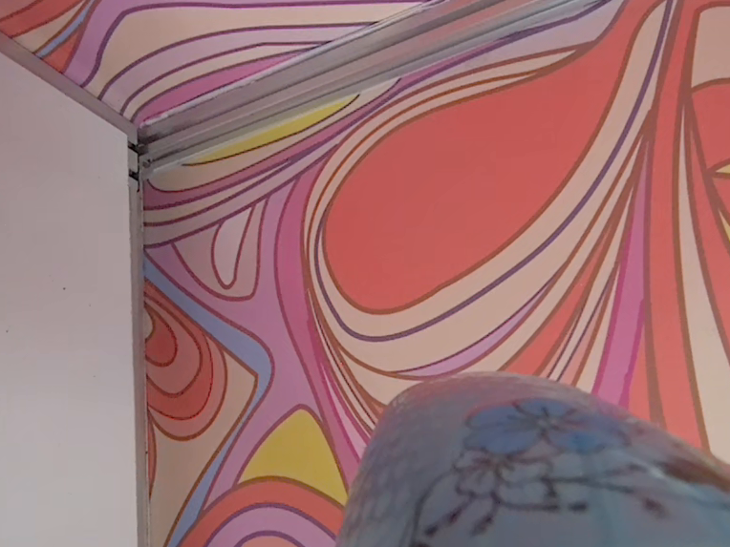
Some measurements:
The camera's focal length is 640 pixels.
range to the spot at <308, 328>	23.0 inches
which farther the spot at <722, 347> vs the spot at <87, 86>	The spot at <87, 86>
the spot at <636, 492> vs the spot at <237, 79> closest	The spot at <636, 492>
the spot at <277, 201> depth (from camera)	25.0 inches
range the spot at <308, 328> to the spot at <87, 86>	12.1 inches
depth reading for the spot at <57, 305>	19.8 inches
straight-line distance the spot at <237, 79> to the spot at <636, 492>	24.6 inches
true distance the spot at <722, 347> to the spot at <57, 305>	19.5 inches
